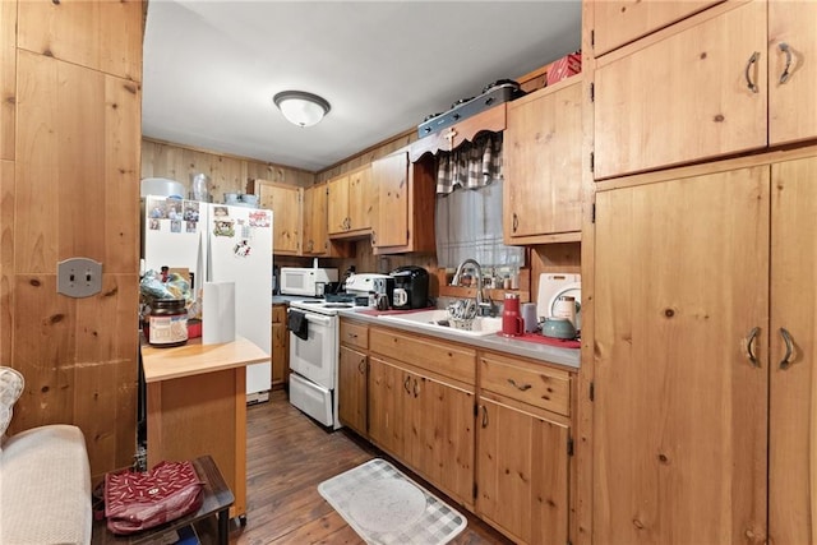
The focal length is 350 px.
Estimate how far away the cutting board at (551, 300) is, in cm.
194.6
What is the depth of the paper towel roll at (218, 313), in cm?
161.5
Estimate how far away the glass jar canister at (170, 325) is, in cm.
152.4
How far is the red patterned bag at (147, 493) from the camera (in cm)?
102.0
